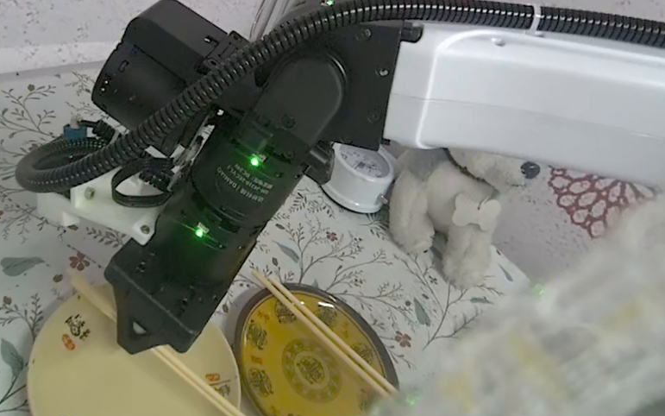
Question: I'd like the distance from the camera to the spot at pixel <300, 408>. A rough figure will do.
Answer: 48 cm

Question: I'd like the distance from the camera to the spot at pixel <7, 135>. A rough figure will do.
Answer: 52 cm

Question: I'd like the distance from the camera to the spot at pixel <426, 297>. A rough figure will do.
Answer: 65 cm

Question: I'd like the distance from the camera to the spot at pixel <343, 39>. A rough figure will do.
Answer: 26 cm

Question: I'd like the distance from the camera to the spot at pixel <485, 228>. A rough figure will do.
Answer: 67 cm

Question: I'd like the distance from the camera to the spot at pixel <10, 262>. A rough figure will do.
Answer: 44 cm

